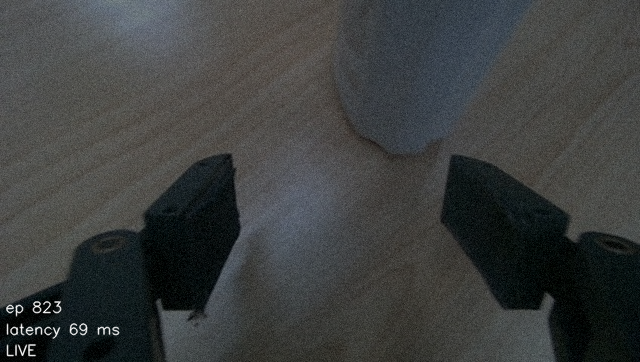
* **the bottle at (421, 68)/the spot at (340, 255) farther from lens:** spot at (340, 255)
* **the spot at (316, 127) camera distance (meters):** 0.15
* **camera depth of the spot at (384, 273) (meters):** 0.12
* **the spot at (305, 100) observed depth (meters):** 0.16
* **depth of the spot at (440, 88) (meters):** 0.11
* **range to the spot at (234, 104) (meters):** 0.15
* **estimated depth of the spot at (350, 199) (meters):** 0.14
